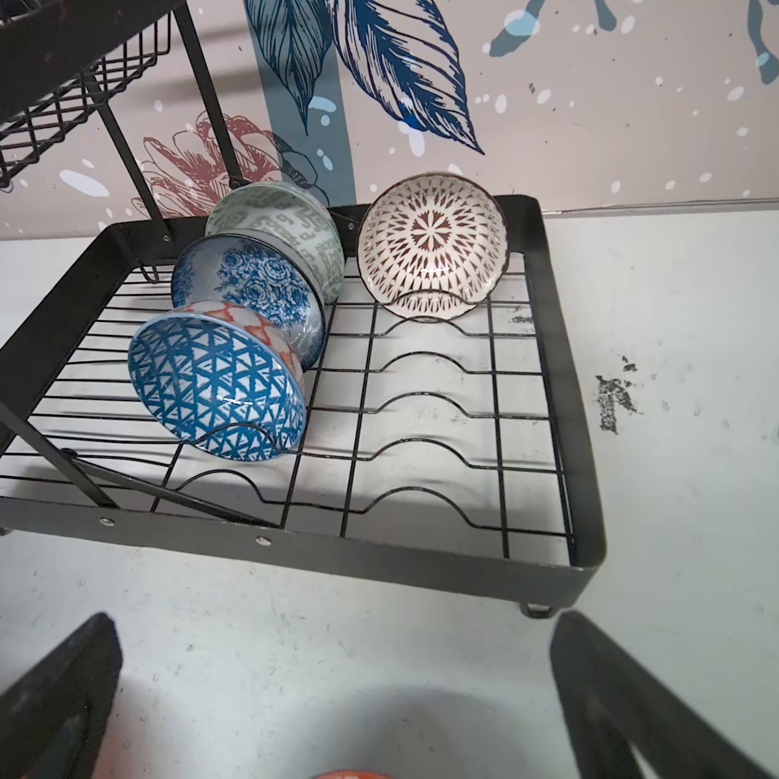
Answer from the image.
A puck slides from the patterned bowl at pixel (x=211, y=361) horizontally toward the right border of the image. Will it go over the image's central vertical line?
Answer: Yes
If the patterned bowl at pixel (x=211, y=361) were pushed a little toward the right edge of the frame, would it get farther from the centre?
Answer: No
